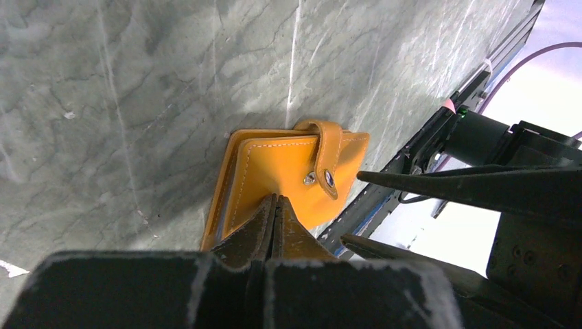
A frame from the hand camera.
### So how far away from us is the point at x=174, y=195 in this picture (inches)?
About 4.9 in.

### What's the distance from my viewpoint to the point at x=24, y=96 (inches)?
About 2.9 in.

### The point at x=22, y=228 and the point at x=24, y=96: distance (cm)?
About 4.2 cm.

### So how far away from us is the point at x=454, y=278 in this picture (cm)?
About 12.6 cm.

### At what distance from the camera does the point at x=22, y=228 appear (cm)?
About 9.0 cm.

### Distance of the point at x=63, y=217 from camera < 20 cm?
Yep.

